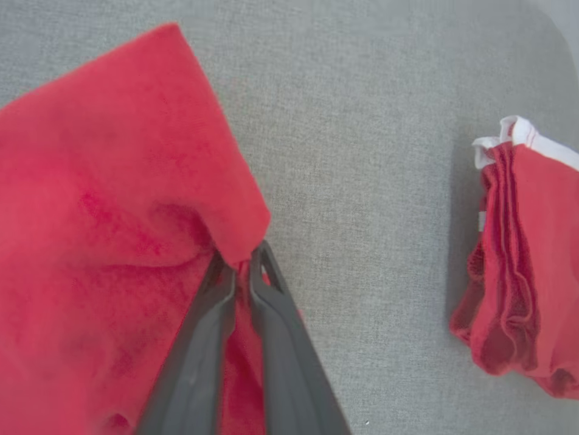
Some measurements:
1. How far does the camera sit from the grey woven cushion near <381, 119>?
approx. 22.9 centimetres
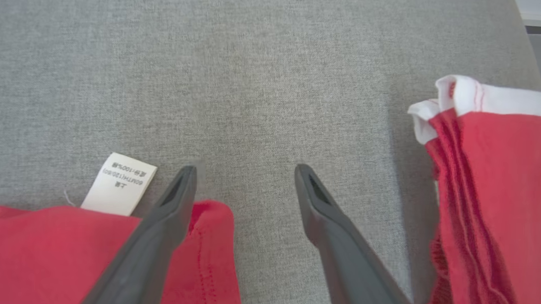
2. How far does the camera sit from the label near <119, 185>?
approx. 12.5 centimetres
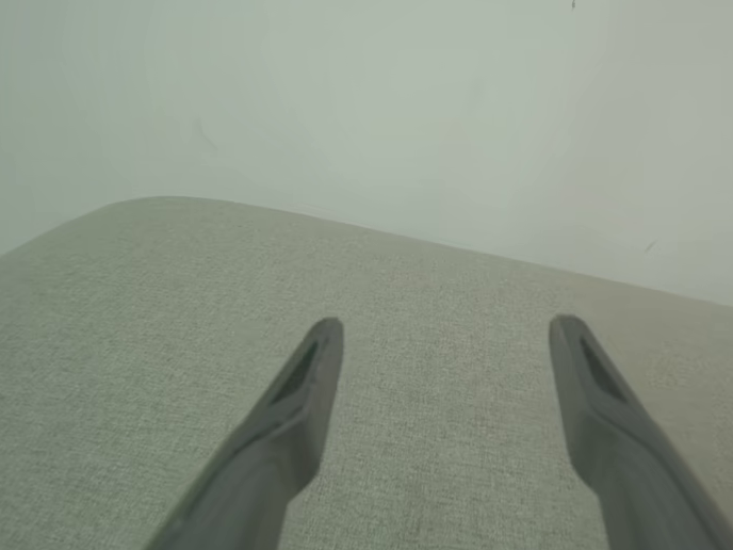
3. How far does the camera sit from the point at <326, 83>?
approx. 62.9 centimetres
